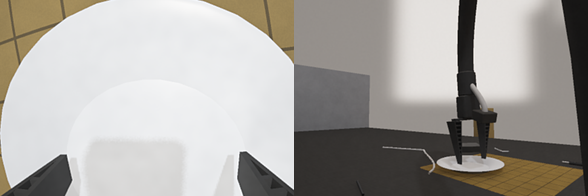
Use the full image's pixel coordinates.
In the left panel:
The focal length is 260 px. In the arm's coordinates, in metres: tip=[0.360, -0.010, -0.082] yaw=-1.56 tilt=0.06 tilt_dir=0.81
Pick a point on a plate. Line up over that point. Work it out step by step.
Plate: pixel (158, 129)
Spot straight below the gripper: (155, 153)
Gap right in the image ≈ 0.003 m
Gap up in the image ≈ 0.013 m
Image right, in the arm's axes = (cos(yaw), sin(yaw)) = (cos(-1.56), sin(-1.56)) = (0.011, -1.000)
Image up, in the arm's axes = (-sin(yaw), cos(yaw)) = (1.000, 0.011)
Move = gap right * image right + gap up * image up = 0.003 * (0.011, -1.000) + 0.013 * (1.000, 0.011) = (0.013, -0.003) m
New position = tip + move = (0.360, -0.010) + (0.013, -0.003) = (0.373, -0.013) m
Distance to move = sqrt(0.013^2 + (-0.003)^2) = 0.013 m
Lined up before the move (within 0.02 m)? 0.013 < 0.02, so yes
